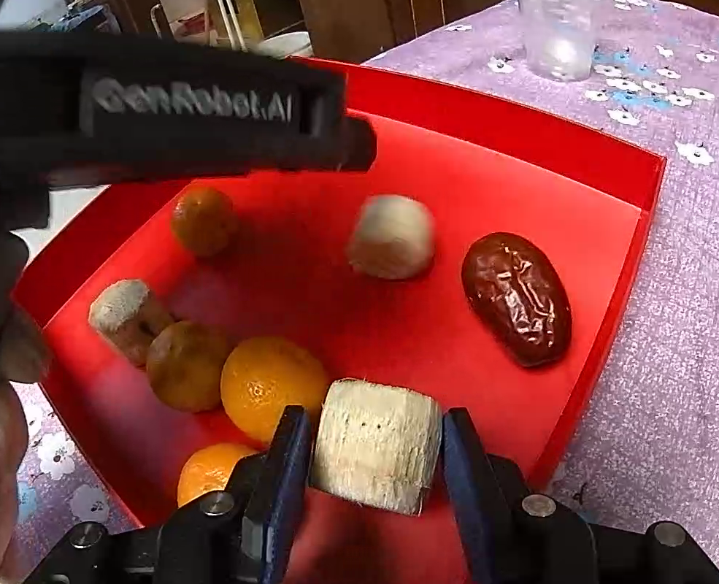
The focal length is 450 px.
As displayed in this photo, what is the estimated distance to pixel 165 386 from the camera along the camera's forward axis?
14.4 cm

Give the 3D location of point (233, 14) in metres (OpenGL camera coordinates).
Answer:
(-0.588, 1.279, -1.721)

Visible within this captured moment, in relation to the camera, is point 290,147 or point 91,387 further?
point 91,387

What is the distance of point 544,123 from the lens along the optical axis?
19.6cm

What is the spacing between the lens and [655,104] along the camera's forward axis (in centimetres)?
25.4

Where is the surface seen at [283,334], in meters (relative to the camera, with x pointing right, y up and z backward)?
(-0.030, -0.017, -0.177)

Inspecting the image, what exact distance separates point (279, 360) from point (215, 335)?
0.108 feet

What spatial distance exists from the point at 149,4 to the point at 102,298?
376.2 cm

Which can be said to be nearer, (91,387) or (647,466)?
(647,466)

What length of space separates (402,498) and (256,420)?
5.0cm

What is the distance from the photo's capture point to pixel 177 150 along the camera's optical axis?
0.064m

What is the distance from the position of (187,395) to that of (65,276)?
0.123 metres

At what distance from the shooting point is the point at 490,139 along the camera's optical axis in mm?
224

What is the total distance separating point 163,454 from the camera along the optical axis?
0.498 feet

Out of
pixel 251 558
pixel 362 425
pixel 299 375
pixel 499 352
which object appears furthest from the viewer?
pixel 499 352

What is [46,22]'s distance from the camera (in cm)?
305.8

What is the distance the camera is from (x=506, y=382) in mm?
149
